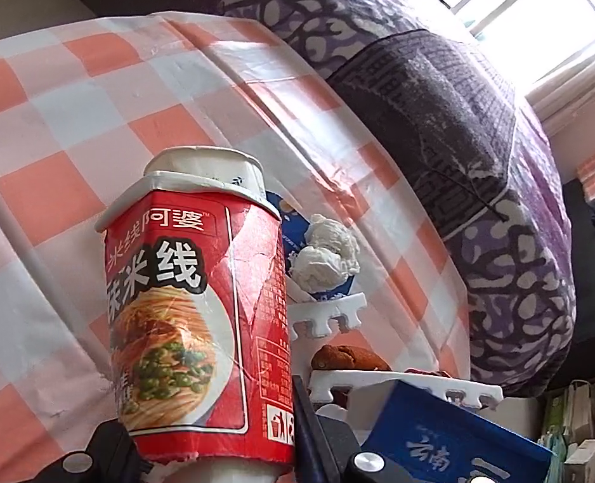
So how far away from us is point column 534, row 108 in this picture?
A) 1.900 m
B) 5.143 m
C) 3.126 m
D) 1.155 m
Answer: A
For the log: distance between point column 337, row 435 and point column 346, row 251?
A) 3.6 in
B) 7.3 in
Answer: B
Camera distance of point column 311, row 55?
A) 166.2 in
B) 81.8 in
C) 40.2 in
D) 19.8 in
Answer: D
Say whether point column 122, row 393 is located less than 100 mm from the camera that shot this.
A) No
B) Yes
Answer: B
